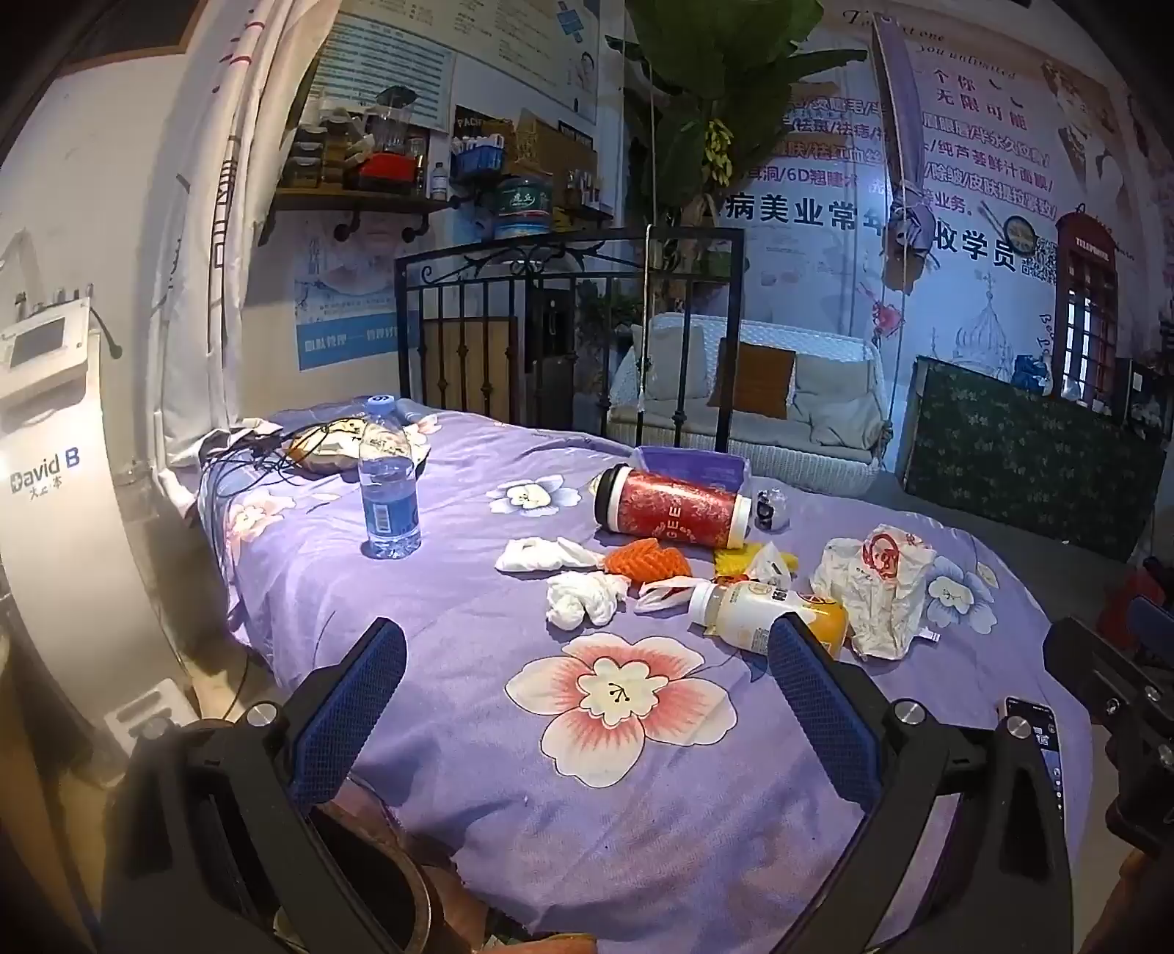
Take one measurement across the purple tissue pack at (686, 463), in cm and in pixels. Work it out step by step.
Actual size ≈ 14.9 cm
Opposite edges: (634, 452), (746, 477)
Size in pixels = √((746 - 634)² + (477 - 452)²) = 115 px
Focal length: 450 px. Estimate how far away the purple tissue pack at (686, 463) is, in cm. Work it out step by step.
Depth = focal length · actual size / size in pixels = 450 · 14.9 / 115 = 58.3 cm
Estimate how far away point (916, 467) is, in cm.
186.1
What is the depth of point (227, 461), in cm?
72.9
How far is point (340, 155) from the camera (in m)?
0.949
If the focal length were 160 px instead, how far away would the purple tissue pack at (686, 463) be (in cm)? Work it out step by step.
Depth = focal length · actual size / size in pixels = 160 · 14.9 / 115 = 20.7 cm
